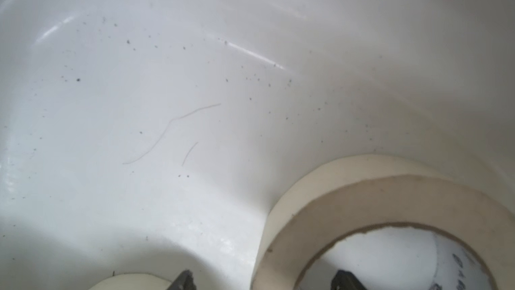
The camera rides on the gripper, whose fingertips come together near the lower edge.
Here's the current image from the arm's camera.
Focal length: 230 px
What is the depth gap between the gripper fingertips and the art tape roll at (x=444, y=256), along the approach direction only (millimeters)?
21 millimeters more.
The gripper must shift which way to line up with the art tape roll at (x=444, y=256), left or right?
Should be right.
